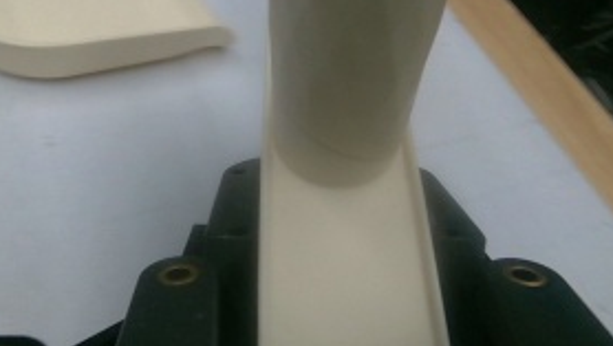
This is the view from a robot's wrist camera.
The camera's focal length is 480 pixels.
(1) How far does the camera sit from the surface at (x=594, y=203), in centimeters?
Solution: Approx. 23.6 cm.
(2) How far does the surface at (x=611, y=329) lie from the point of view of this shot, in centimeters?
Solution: Approx. 19.5 cm.
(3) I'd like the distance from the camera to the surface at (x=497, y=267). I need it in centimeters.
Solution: Approx. 7.5 cm.
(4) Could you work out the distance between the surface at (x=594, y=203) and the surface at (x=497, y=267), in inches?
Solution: Approx. 7.7 in.
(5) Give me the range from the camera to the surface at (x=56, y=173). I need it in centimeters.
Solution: Approx. 15.5 cm.
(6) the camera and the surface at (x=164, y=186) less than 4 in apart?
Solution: No.
